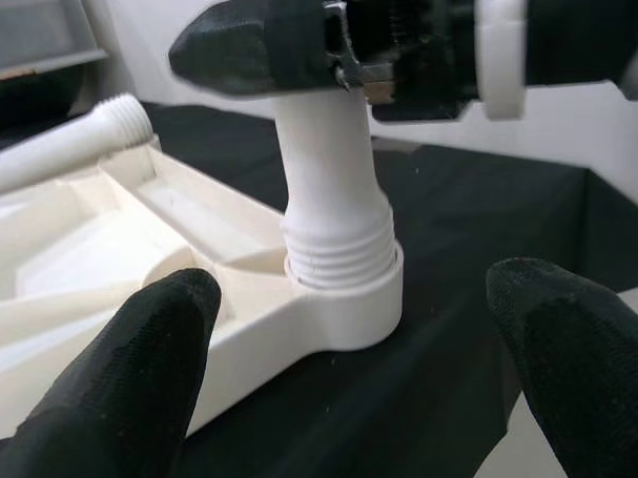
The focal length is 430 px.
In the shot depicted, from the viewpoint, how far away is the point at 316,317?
0.710 ft

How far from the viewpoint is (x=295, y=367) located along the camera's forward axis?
217mm

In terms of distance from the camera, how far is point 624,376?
0.063m

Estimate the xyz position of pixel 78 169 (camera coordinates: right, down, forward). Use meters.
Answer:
(-0.251, -0.072, 0.451)

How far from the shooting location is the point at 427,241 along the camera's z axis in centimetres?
30.7

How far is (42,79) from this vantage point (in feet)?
2.657

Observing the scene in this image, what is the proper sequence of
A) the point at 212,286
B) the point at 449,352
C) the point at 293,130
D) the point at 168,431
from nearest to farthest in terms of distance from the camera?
1. the point at 168,431
2. the point at 212,286
3. the point at 293,130
4. the point at 449,352

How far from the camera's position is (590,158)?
0.358 meters

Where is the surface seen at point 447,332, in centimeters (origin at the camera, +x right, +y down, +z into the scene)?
(6.7, 4.9, 22.6)

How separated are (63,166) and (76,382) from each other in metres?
0.454

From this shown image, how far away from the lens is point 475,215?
33.2 cm

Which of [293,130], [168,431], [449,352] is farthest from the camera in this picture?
[449,352]

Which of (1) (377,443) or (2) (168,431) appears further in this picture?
(1) (377,443)

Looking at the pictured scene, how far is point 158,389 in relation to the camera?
0.069 metres

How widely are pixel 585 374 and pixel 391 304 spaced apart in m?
0.153

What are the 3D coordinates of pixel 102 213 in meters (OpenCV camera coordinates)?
(-0.198, -0.023, 0.396)

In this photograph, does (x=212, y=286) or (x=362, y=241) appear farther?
(x=362, y=241)

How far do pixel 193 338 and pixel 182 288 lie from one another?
10 mm

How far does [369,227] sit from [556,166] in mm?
262

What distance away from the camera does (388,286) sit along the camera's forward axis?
216 millimetres

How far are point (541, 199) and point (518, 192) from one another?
21 millimetres

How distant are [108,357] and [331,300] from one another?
0.152 m

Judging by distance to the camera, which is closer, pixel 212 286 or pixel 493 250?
pixel 212 286
